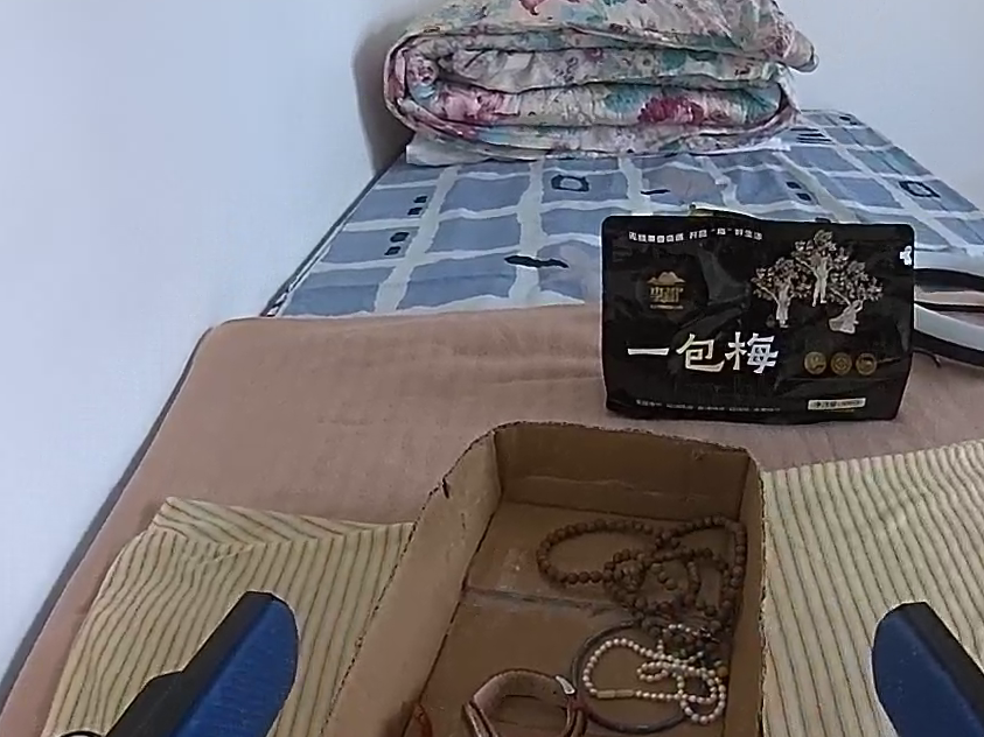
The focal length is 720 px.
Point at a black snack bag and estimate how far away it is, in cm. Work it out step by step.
Position in the image: (727, 316)
Opposite edges: (752, 421), (758, 219)
Span in pixels = √((758 - 752)² + (421 - 219)²) = 202 px
Physical span ≈ 15.0 cm
Distance = focal length · physical span / span in pixels = 720 · 15.0 / 202 = 53.5 cm
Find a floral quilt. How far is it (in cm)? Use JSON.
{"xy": [611, 63], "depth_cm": 112.5}
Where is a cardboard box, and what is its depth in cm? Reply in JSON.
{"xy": [468, 605], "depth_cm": 39.5}
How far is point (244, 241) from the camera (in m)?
0.73
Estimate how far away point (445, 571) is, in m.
0.39
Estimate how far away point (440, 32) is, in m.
1.05
